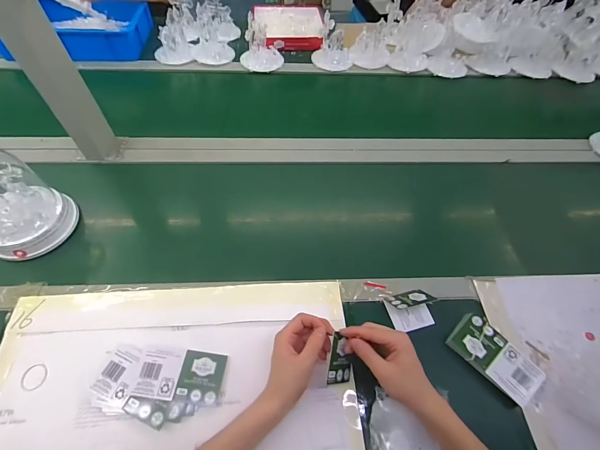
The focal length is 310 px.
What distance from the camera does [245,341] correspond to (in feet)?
1.605

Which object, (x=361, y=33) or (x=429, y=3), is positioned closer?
(x=361, y=33)

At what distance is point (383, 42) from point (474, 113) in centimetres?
63.3

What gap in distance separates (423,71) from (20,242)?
1.111 metres

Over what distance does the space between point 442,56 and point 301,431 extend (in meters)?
1.068

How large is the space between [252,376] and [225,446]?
0.313 ft

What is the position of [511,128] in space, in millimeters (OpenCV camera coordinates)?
(846, -385, 1241)

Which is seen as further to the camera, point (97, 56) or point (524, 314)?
point (97, 56)

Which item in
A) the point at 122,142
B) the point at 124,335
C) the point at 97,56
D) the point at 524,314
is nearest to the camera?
the point at 124,335

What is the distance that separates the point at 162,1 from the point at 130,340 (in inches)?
41.17

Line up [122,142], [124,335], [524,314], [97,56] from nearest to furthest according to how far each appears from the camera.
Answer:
[124,335]
[524,314]
[122,142]
[97,56]

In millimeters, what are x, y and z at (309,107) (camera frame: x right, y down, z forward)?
(33, -415, 1095)

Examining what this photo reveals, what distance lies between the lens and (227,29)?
3.373 feet

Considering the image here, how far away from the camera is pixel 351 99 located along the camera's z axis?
1.067 meters

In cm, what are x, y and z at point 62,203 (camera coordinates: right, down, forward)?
(-46.7, -4.2, 61.1)

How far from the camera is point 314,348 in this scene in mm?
425

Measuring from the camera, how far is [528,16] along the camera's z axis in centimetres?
100.8

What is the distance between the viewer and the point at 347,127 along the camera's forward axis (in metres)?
1.123

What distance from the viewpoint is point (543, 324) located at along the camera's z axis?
52.9 cm

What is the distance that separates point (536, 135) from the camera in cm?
115.8

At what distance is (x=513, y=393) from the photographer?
45.7cm

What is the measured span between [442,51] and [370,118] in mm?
286

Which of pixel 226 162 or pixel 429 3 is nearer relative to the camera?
pixel 226 162
